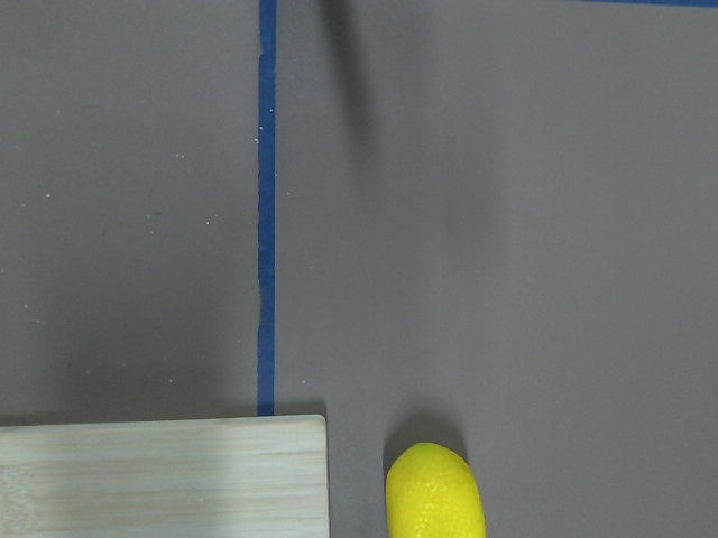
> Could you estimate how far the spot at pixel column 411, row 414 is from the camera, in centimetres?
Depth: 31.4 centimetres.
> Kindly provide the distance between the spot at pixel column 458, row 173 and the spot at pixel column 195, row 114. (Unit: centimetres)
It comes to 15.9 centimetres.
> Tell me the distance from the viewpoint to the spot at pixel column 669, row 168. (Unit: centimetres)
Its depth is about 32.2 centimetres.
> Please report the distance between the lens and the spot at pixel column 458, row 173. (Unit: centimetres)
It's 31.4 centimetres away.
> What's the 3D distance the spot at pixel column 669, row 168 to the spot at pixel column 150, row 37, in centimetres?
I get 32.3 centimetres.
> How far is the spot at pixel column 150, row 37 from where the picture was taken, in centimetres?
Looks like 30.1 centimetres.
